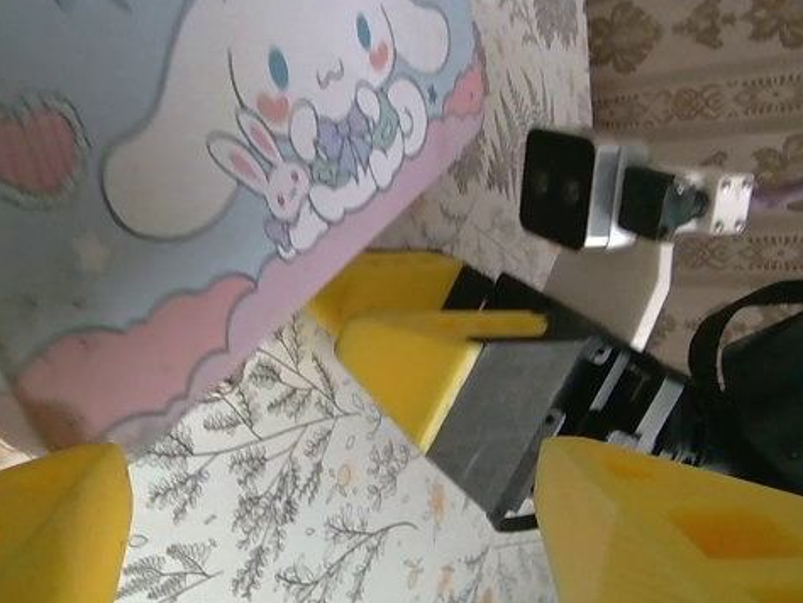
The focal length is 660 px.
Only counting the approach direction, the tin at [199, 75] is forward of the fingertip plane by 4.2cm.
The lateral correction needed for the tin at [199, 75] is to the left.
